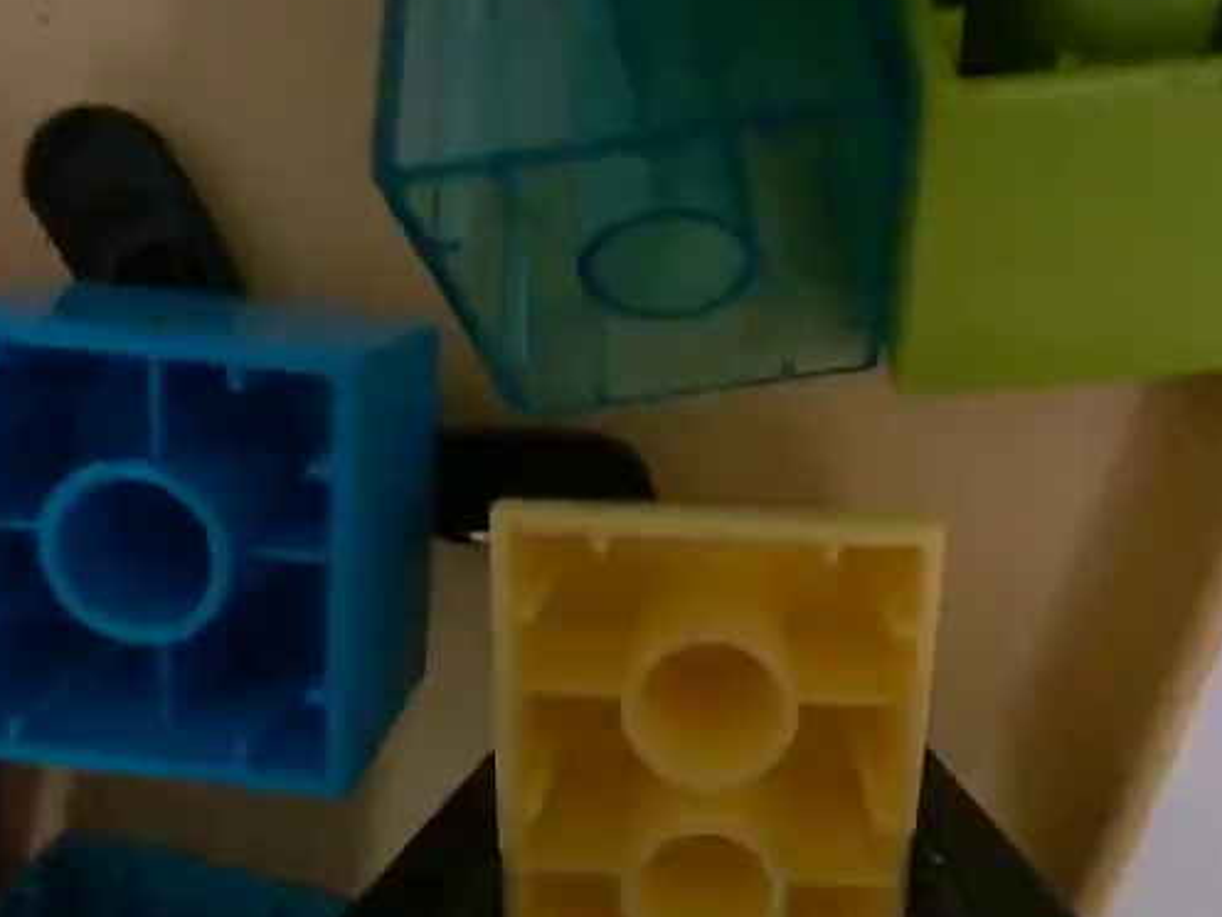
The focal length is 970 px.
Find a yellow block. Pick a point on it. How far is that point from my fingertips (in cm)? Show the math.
Where the fingertips would meet: at (706, 792), depth ≈ 9.5 cm
Yellow block: at (710, 790), depth ≈ 7.0 cm
Forward = object depth − fingertip depth = 7.0 − 9.5 = -2.5 cm
Right of the fingertips ≈ 0.0 cm
Down from the fingertips ≈ -0.9 cm
Straight-line distance = √(forward² + right² + down²) = √((-2.5)² + 0.0² + (-0.9)²) = 2.7 cm
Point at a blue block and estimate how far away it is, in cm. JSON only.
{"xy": [151, 546], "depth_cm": 7.2}
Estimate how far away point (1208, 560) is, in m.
0.08
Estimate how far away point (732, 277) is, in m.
0.07
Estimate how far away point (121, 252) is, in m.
0.08
